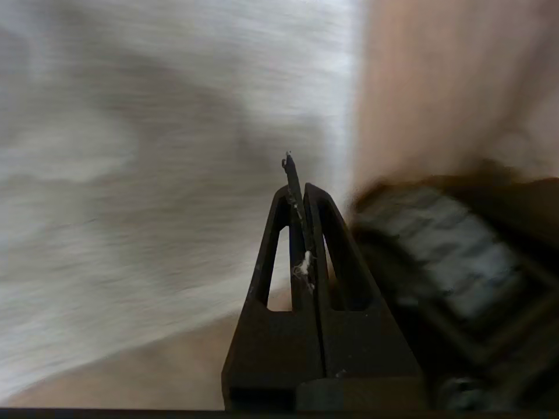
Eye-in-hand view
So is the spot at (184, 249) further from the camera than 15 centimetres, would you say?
yes
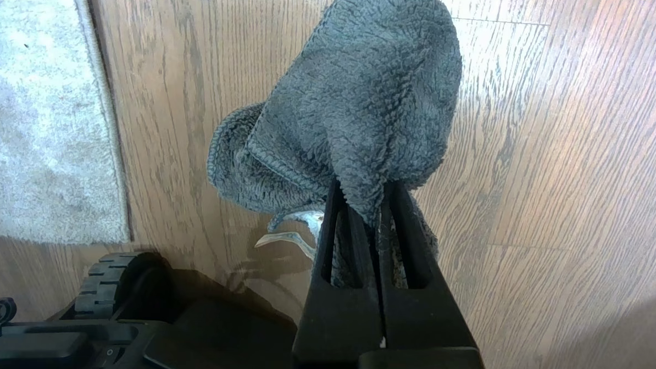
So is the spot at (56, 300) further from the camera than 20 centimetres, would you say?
yes
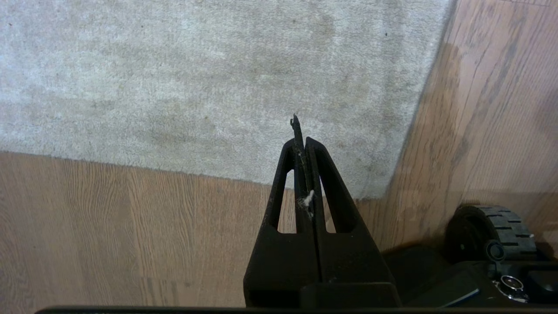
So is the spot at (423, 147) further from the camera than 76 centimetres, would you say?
no
